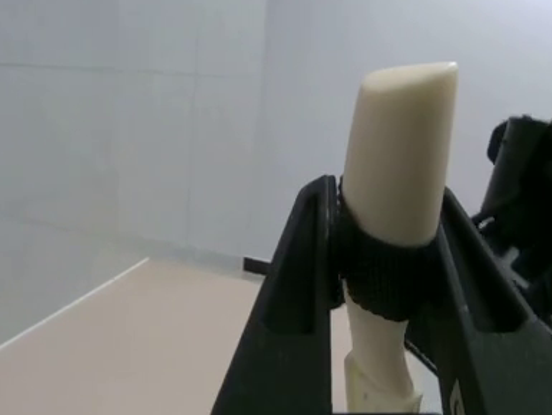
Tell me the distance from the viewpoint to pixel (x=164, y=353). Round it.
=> 0.76 meters
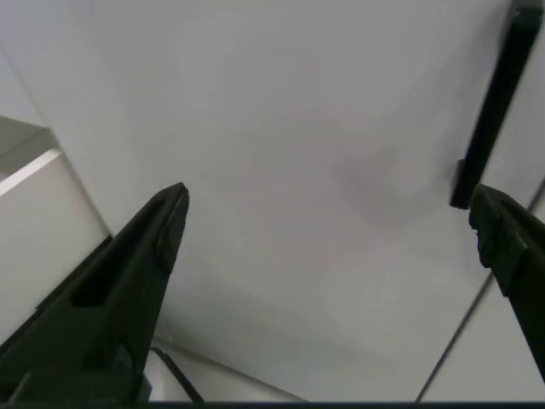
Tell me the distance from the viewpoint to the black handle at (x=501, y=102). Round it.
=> 0.15 meters
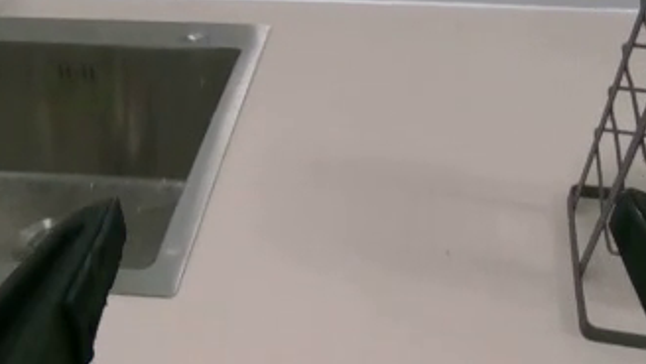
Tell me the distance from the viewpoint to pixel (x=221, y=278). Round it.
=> 0.41 meters
